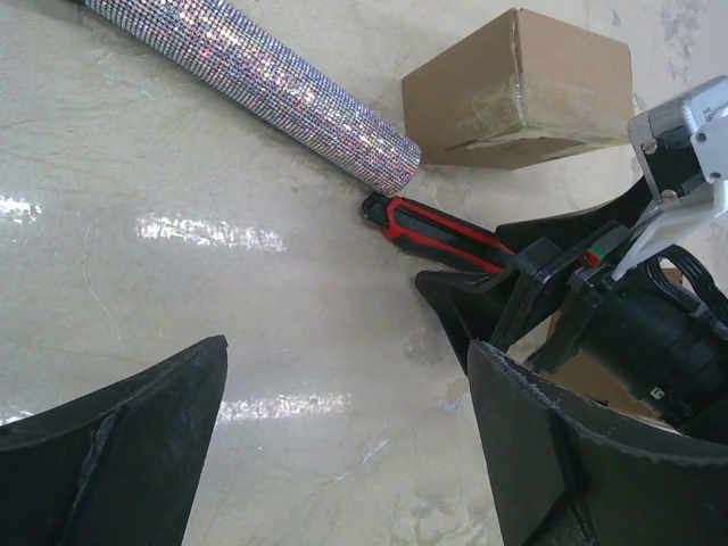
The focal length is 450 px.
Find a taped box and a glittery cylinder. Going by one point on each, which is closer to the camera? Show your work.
Taped box: at (535, 90), depth ≈ 23.5 cm
Glittery cylinder: at (203, 34), depth ≈ 20.7 cm
Depths: 20.7 < 23.5
Closer: glittery cylinder
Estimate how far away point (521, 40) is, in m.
0.23
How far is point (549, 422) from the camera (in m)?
0.08
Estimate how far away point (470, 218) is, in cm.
34.7
